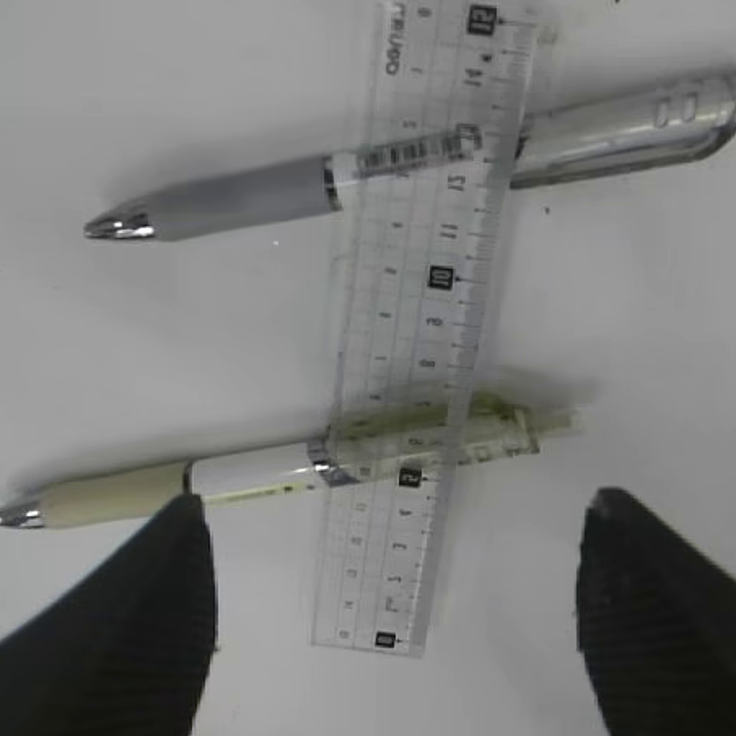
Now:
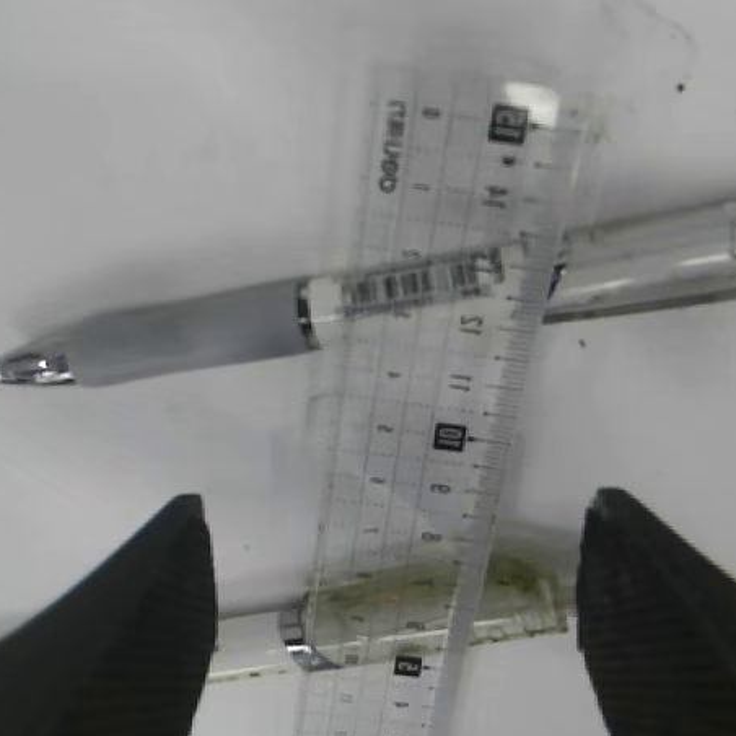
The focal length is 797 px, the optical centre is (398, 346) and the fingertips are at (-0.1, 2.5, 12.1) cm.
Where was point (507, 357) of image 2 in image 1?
[484, 209]
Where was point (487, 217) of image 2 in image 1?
[467, 94]
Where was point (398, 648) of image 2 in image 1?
[402, 461]
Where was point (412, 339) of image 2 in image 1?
[411, 195]
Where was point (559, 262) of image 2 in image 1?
[523, 135]
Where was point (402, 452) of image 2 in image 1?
[404, 289]
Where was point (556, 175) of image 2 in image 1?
[517, 59]
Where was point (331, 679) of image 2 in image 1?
[348, 492]
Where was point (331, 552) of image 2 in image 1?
[348, 379]
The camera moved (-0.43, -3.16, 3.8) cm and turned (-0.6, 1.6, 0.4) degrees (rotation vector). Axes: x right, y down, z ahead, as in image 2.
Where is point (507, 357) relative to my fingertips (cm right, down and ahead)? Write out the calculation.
Match in image 1: (484, 209)
Lens distortion: small
Without the rotation = (484, 209) rotated by (0.6, -1.6, -0.4) degrees = (461, 200)
Disparity in y = 200 - 357 = -157 px
Pixels from centre = 200 - 346 = -146 px
Depth = (focal length * move down - pixels from centre * move ahead) / disparity = (797 * (-3.16) - (-146) * 3.8) / (-157) = (-2518.52 - (-554.8)) / (-157) = -1963.72 / (-157) = 12.5 cm
Right of the camera = (x - centre x) * depth / focal length = (507 - 398) * 12.5 / 797 = 1.7 cm
Down from the camera = (y - centre y) * depth / focal length = (357 - 346) * 12.5 / 797 = 0.2 cm
Offset = (right, down, depth) - fingertips = (1.7, 0.2, 12.5) - (-0.1, 2.5, 12.1) = (1.8, -2.3, 0.4) cm
If I closed now, would that point be between the fingertips? no
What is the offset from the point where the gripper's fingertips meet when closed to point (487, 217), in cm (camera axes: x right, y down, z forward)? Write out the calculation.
Match in image 1: (467, 94)
Lens distortion: small
Without the rotation = (467, 94) rotated by (0.6, -1.6, -0.4) degrees = (443, 85)
Disparity in y = 85 - 217 = -132 px
Pixels from centre = 85 - 346 = -261 px
Depth = (focal length * move down - pixels from centre * move ahead) / disparity = (797 * (-3.16) - (-261) * 3.8) / (-132) = (-2518.52 - (-991.8)) / (-132) = -1526.72 / (-132) = 11.6 cm
Right of the camera = (x - centre x) * depth / focal length = (487 - 398) * 11.6 / 797 = 1.3 cm
Down from the camera = (y - centre y) * depth / focal length = (217 - 346) * 11.6 / 797 = -1.9 cm
Offset = (right, down, depth) - fingertips = (1.3, -1.9, 11.6) - (-0.1, 2.5, 12.1) = (1.4, -4.4, -0.5) cm
If I closed now, would that point be between the fingertips? no
